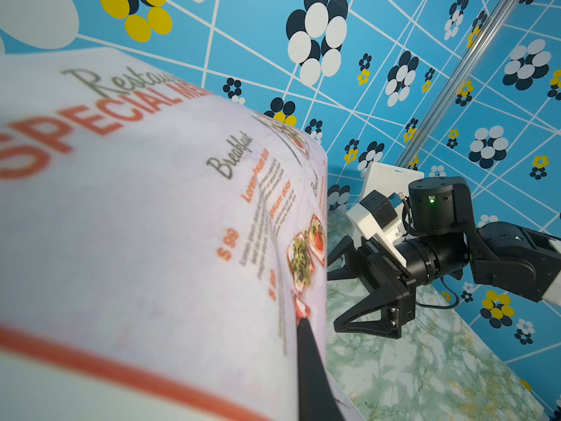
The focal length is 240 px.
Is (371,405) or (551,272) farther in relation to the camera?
(371,405)

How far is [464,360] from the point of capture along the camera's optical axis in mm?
601

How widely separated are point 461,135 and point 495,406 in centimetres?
67.5

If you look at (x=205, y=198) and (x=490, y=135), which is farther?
(x=490, y=135)

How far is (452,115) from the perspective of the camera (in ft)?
2.40

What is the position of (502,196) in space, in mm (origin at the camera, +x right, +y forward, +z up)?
(642, 646, 36)

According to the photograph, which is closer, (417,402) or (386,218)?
(386,218)

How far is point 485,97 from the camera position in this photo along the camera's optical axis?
0.66 meters

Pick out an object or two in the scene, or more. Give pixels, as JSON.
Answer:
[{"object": "sheet", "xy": [126, 218]}]

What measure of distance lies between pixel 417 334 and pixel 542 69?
0.72 metres

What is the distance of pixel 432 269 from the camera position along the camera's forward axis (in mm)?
301

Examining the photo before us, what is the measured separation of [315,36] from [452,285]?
2.699 feet

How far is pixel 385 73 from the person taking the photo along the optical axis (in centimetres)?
59.9

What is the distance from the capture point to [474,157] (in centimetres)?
69.5

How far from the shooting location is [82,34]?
1.098 feet

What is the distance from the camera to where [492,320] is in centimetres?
69.7

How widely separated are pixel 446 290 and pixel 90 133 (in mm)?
995

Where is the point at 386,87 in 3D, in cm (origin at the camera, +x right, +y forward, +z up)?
(29.7, 63.1, 32.2)
